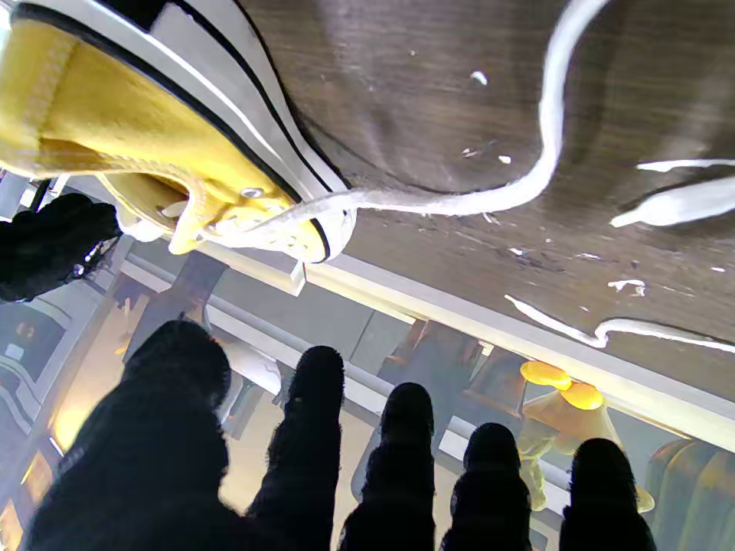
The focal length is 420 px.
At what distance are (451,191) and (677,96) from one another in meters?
0.108

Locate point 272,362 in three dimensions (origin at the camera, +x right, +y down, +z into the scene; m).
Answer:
(-0.131, 0.122, 0.588)

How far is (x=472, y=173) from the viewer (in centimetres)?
16.1

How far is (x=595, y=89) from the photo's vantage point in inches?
3.63

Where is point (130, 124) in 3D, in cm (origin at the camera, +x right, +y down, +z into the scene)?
(-6.9, -4.4, 12.9)

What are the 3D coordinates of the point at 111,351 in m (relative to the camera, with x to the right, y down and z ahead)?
(-0.433, 0.130, 0.727)

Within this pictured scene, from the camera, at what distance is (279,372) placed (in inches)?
22.70

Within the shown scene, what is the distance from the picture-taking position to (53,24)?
0.109m

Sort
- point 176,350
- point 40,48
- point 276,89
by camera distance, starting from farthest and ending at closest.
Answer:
point 276,89 > point 40,48 > point 176,350

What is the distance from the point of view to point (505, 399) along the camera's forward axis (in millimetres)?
441

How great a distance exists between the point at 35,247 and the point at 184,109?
148mm

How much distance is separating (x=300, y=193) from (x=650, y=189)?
0.454ft

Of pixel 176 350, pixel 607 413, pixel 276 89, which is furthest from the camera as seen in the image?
pixel 607 413

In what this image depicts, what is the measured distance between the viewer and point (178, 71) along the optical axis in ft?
0.413

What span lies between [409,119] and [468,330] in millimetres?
368

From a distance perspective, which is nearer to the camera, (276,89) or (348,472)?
(276,89)

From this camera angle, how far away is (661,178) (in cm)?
10.9

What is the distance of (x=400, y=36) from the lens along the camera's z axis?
10.8cm

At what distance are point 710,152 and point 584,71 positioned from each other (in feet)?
0.117

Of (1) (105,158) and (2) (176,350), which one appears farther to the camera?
(1) (105,158)

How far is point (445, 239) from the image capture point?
0.277m

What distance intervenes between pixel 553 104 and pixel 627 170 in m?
0.034

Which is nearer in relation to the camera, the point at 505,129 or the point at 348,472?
the point at 505,129
